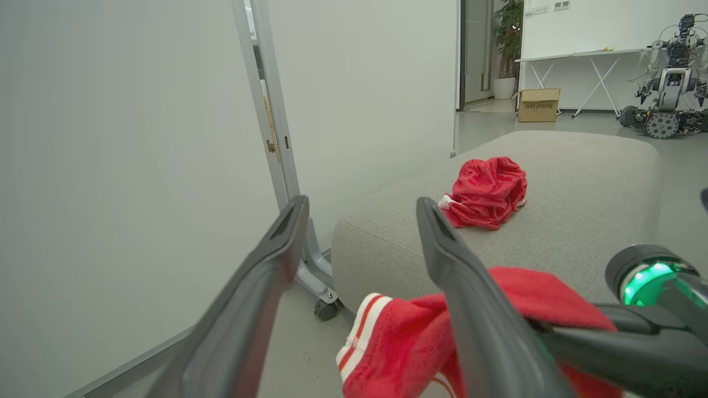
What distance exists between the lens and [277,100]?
74.4 cm

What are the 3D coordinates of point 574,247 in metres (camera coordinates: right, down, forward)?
(0.336, 0.087, 0.406)

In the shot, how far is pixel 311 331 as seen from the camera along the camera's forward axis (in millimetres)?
734

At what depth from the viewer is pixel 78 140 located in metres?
0.485

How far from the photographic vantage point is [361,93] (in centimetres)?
93.3

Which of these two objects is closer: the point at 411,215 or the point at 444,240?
the point at 444,240

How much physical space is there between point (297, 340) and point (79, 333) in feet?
1.567

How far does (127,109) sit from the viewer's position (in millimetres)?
527

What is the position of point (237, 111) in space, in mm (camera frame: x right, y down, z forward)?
(-294, -197, 676)

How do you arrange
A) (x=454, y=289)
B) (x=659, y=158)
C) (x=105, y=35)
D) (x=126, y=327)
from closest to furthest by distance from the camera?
(x=454, y=289) → (x=105, y=35) → (x=126, y=327) → (x=659, y=158)

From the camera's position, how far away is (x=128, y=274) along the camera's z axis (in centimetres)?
58.0

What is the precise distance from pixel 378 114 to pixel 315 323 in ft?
2.400

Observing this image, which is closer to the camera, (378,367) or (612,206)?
(378,367)

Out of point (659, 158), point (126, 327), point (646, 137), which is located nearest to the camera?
point (126, 327)

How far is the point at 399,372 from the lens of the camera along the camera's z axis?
0.408 ft

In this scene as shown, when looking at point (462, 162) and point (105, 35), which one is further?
point (462, 162)

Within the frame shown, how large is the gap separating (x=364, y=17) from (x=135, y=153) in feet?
2.507

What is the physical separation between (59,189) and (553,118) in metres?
3.846

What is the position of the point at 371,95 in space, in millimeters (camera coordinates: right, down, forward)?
(60, -338, 969)

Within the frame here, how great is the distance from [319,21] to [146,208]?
2.185ft

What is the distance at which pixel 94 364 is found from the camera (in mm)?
562

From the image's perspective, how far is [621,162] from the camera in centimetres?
71.3

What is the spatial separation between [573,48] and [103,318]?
13.875 feet
